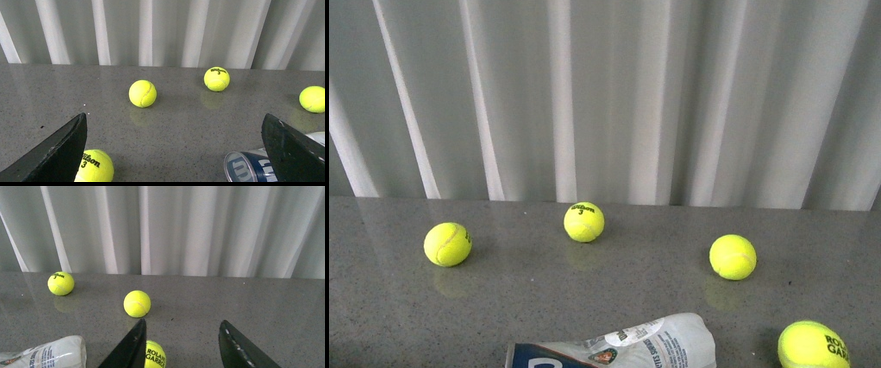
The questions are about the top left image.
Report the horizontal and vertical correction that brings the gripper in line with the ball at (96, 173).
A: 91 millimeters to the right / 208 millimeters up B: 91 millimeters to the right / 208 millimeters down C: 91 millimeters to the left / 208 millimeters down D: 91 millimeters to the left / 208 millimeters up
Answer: C: 91 millimeters to the left / 208 millimeters down
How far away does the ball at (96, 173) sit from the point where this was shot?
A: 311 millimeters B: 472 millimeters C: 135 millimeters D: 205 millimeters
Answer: A: 311 millimeters
